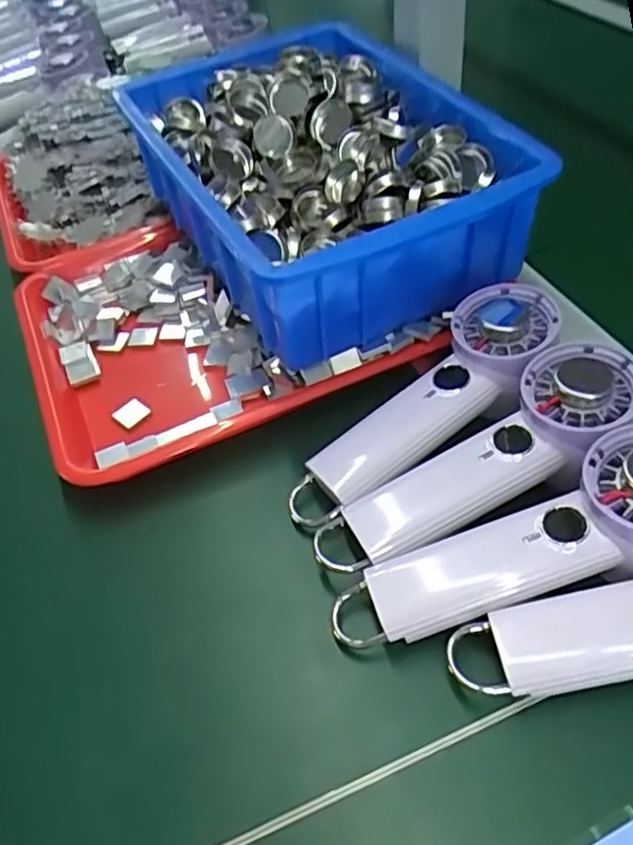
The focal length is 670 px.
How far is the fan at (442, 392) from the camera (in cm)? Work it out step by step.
Opposite edges: (544, 291), (311, 530)
Real size ≈ 19.7 cm
Size in the image = √((544 - 311)² + (530 - 291)²) = 334 px
Distance = focal length · real size / size in the image = 670 · 19.7 / 334 = 39.5 cm
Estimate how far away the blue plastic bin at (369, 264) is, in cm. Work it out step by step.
Opposite edges: (224, 286), (552, 150)
Real size ≈ 26.3 cm
Size in the image = √((552 - 224)² + (286 - 150)²) = 355 px
Distance = focal length · real size / size in the image = 670 · 26.3 / 355 = 49.6 cm
